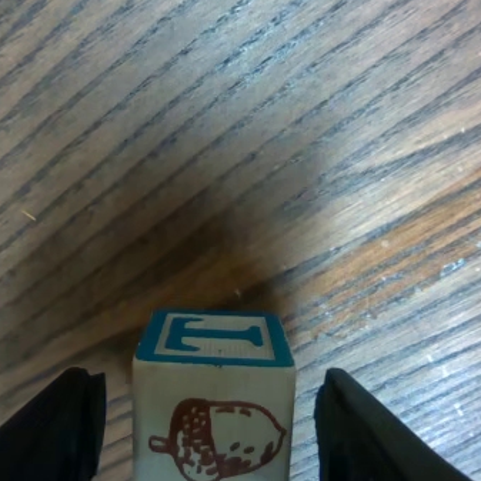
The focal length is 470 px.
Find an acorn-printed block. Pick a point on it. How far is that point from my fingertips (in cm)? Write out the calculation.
Where the fingertips would meet: at (189, 394), depth ≈ 9.5 cm
Acorn-printed block: at (213, 364), depth ≈ 8.3 cm
Forward = object depth - fingertip depth = 8.3 - 9.5 = -1.2 cm
Right of the fingertips ≈ 0.4 cm
Down from the fingertips ≈ -1.0 cm
Distance = √(forward² + right² + down²) = √((-1.2)² + 0.4² + (-1.0)²) = 1.6 cm
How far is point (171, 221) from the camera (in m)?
0.110
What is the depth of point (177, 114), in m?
0.106
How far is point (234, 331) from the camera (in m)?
0.098
